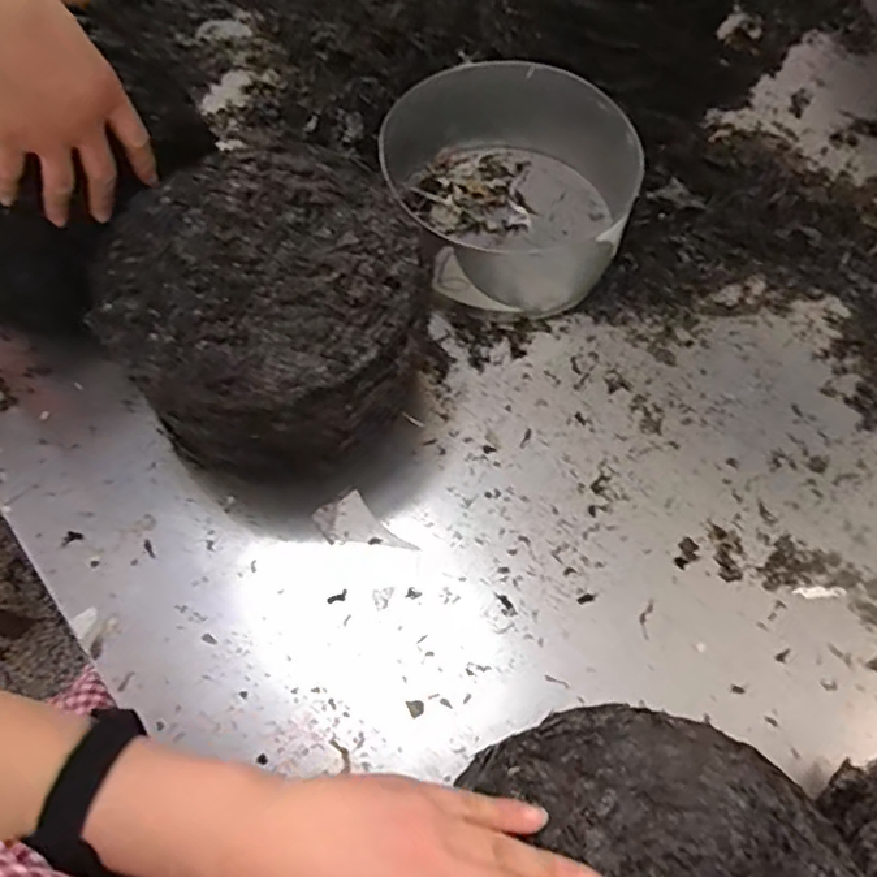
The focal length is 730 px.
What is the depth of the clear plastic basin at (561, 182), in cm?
61.7
